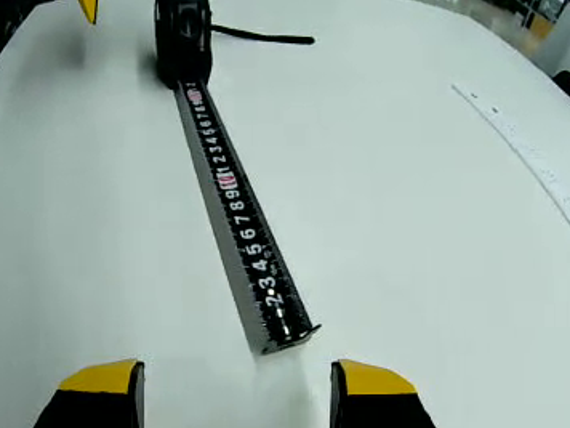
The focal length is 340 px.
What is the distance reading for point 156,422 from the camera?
12.5cm

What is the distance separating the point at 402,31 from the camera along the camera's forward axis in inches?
20.13

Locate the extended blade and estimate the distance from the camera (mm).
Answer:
(237,209), 189 mm

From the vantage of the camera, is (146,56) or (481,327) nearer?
(481,327)

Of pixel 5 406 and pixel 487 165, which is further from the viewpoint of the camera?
pixel 487 165

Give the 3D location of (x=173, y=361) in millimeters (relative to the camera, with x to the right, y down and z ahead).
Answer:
(-51, 71, 144)

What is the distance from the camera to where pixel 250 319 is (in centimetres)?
16.6

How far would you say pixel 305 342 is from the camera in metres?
0.164

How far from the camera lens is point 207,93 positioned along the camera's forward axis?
257 millimetres

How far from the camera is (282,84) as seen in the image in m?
0.311

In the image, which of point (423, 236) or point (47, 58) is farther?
point (47, 58)

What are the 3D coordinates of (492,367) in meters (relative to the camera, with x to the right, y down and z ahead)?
(0.135, 0.098, 0.171)

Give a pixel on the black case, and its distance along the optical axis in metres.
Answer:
(183,29), 0.240 metres

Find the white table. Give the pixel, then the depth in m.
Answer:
(442, 271), 0.208 m

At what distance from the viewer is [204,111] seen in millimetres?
243

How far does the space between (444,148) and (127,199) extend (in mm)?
278

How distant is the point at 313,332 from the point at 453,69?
1.561 ft

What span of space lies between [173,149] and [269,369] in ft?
0.527

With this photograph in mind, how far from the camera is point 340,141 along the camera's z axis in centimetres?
26.9

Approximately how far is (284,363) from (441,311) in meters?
0.104
